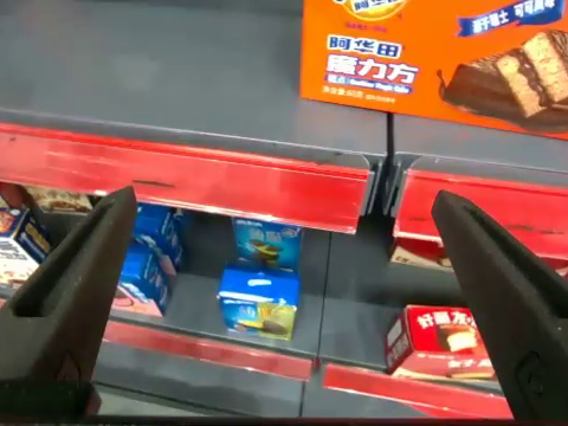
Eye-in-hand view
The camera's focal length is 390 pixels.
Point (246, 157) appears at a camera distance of 0.229 m.
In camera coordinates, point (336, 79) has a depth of 0.231 m.
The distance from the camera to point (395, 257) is 0.626 m.
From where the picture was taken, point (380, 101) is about 0.236 m away.
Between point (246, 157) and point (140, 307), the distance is 0.399 m.
